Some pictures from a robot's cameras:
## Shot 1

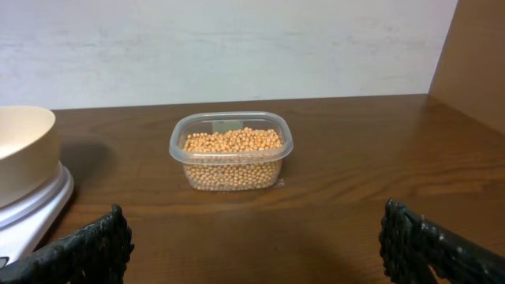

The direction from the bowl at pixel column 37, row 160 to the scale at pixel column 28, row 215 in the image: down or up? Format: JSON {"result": "down"}
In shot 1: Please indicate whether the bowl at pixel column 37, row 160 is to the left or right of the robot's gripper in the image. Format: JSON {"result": "left"}
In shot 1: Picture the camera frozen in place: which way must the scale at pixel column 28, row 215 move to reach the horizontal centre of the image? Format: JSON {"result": "right"}
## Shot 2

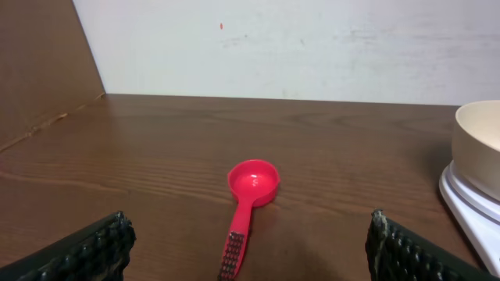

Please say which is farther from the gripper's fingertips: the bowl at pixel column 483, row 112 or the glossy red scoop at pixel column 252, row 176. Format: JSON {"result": "bowl"}
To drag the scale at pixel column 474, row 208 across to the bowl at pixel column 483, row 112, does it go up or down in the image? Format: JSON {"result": "up"}
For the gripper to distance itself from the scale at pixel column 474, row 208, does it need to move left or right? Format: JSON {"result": "left"}
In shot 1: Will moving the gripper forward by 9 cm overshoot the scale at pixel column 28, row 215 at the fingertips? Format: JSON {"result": false}
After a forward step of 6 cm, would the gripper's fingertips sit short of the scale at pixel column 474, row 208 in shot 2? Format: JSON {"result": true}
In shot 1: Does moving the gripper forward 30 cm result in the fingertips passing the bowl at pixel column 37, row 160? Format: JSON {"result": true}
